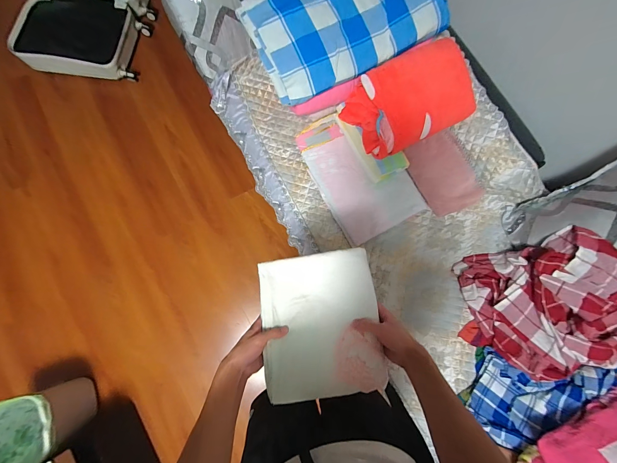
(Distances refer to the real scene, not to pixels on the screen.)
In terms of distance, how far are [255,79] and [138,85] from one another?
83.1cm

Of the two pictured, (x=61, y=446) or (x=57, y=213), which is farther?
(x=57, y=213)

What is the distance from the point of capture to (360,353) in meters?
0.505

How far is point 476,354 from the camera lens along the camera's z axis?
93.0 centimetres

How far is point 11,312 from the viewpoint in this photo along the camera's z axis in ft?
4.180

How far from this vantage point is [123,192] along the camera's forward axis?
136.7 centimetres

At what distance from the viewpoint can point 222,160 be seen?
4.636ft

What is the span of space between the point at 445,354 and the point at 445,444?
636 millimetres

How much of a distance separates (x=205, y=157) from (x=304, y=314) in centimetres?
114.5

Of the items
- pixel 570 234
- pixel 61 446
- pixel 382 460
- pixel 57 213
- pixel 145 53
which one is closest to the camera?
pixel 382 460

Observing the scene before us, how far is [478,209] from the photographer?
3.361 ft

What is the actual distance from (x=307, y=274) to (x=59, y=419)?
4.189 feet

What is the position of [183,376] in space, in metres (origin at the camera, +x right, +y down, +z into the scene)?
(-0.567, 0.655, 1.243)

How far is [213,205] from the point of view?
1.382m

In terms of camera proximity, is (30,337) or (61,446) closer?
(61,446)

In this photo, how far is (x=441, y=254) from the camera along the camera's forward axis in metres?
0.995

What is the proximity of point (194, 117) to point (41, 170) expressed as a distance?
79.1 centimetres

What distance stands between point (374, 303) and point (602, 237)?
73.7 cm

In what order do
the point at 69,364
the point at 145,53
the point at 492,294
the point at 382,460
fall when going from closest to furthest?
1. the point at 382,460
2. the point at 492,294
3. the point at 69,364
4. the point at 145,53

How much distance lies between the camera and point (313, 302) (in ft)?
1.788

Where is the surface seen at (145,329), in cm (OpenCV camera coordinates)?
(-75.4, 45.4, 126.6)

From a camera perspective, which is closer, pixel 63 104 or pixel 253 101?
pixel 253 101

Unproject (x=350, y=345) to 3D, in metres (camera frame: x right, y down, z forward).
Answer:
(0.078, 0.212, 0.510)
